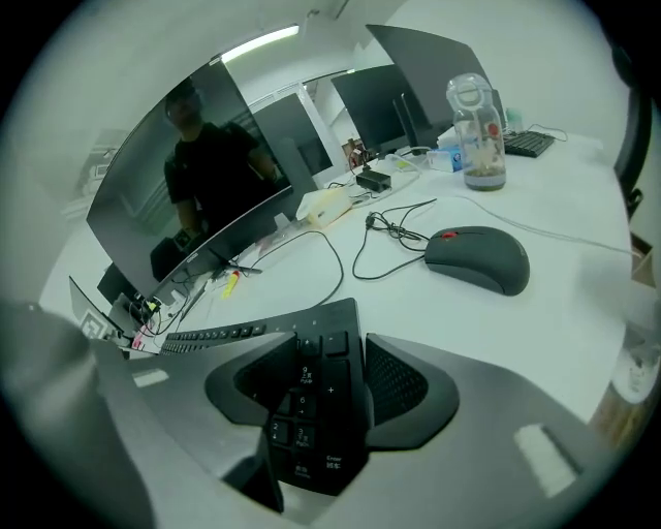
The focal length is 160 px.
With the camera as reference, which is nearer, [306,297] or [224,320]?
[306,297]

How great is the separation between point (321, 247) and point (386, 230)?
0.123 metres

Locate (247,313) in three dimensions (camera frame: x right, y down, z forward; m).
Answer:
(-0.144, 0.093, 0.241)

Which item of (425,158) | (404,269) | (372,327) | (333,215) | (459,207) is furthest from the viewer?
(425,158)

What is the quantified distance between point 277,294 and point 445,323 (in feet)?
0.743

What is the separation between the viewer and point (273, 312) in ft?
0.698

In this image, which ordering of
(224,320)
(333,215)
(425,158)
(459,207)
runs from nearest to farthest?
(459,207) < (224,320) < (333,215) < (425,158)

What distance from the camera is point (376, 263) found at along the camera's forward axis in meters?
0.191

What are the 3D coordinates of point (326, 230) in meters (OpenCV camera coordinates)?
(-0.010, -0.063, 0.340)

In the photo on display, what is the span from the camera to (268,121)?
18.82 inches

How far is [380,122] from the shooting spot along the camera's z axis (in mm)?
527

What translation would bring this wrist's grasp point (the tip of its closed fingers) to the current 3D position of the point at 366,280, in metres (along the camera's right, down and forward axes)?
(0.048, -0.029, 0.072)

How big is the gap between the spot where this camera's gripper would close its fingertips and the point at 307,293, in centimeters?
10.8

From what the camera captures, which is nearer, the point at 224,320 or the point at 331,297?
the point at 331,297

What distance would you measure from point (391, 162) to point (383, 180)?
0.807 feet

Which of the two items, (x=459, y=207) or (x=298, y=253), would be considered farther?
(x=298, y=253)

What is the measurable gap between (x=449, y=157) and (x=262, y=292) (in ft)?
1.635

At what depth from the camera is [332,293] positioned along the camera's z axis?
18.8 cm

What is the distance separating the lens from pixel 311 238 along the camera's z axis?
0.348 metres

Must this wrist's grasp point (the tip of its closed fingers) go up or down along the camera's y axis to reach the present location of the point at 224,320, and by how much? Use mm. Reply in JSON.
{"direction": "down", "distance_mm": 67}

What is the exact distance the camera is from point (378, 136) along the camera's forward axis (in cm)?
55.9

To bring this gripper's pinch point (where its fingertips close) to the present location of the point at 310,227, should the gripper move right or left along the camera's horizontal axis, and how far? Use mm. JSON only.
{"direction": "left", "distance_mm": 48}

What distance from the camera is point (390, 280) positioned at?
161 mm

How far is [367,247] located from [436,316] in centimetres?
13.7

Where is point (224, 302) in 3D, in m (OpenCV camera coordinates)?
(-0.247, 0.099, 0.314)

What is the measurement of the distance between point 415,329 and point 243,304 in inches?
11.29

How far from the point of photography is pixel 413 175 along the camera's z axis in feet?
1.230
